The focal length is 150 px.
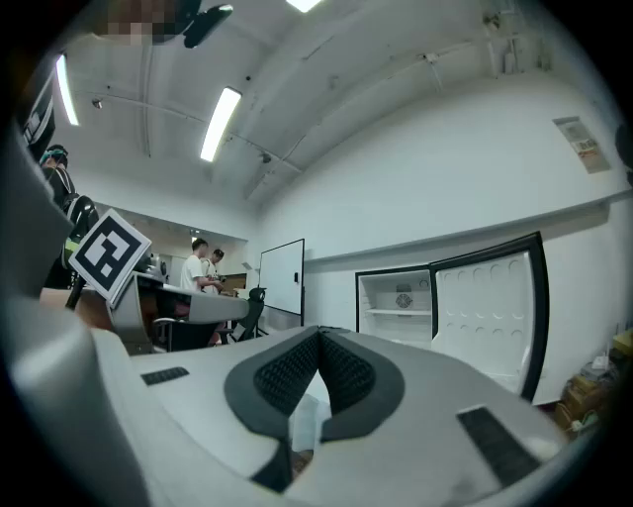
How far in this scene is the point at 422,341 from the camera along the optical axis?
665 millimetres

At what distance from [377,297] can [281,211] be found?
7.659 ft

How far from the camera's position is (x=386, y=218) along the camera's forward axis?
49.03 inches

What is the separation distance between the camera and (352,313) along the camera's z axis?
1468 millimetres

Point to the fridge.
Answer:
(396,307)

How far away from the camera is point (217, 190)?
285.6cm

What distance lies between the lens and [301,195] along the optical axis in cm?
231.0

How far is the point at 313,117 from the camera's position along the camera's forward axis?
1.583m

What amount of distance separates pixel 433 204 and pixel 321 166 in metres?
1.660

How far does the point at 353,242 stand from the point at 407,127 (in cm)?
138.2

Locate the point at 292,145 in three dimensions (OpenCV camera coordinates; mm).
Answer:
(-392, -1645, 1979)

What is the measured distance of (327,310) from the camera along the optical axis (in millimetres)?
1708

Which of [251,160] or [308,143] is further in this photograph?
[251,160]

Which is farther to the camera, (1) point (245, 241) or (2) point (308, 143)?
(1) point (245, 241)

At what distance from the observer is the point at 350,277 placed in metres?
1.570

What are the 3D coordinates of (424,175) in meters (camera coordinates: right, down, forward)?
(0.904, -0.652, 1.026)

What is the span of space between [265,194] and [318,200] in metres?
1.823

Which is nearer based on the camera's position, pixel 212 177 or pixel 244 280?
pixel 212 177
